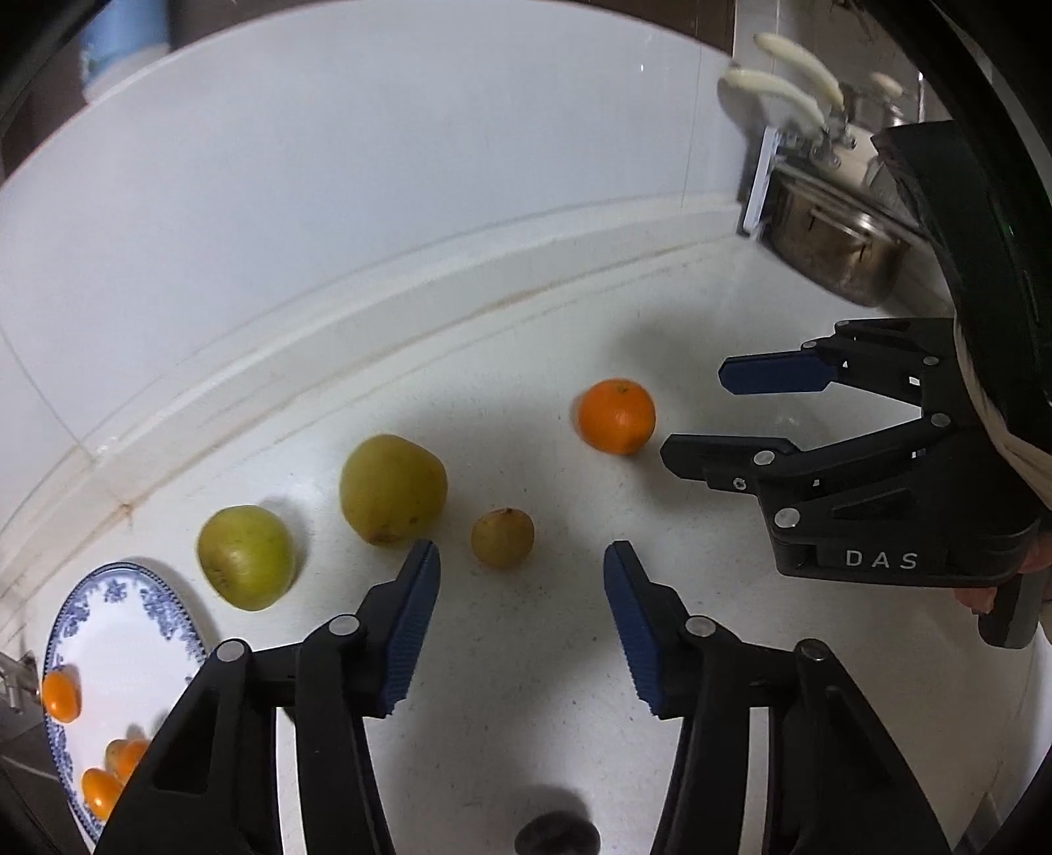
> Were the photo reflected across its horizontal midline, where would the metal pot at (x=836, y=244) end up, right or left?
Right.
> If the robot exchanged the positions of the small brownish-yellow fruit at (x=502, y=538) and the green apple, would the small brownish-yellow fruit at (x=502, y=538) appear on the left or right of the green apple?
Left.
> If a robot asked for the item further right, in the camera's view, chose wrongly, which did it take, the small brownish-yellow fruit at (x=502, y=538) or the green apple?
The green apple.
